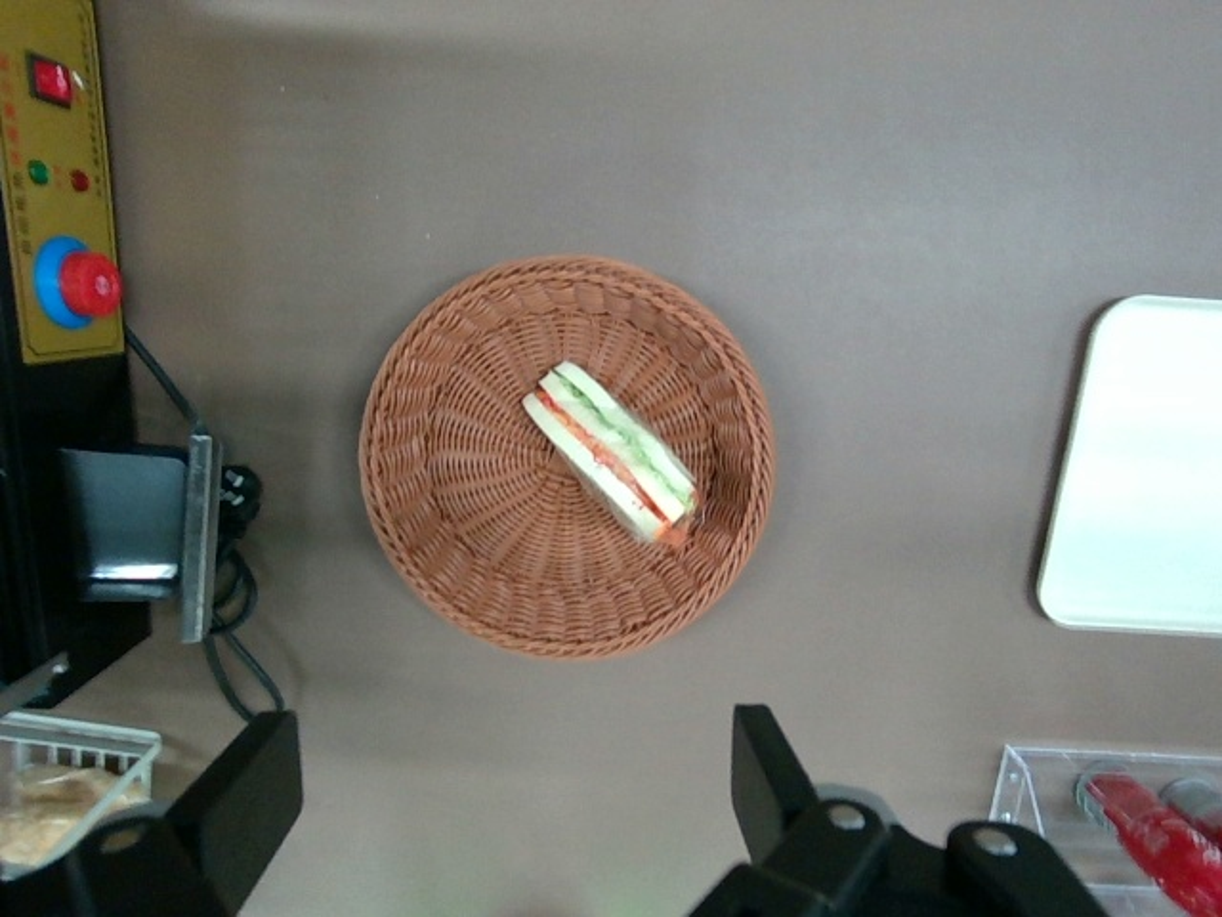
Prompt: With the gripper camera view in mind, would the reddish-brown wicker basket located at (482,514) be wider than 10 centimeters? Yes or no?
Response: yes

Prompt: the move from the sandwich located at (608,447) to the reddish-brown wicker basket located at (482,514) in camera left/right, up/down, forward/back? (in cm)
Response: 9.9 left, 4.9 down, 9.1 forward

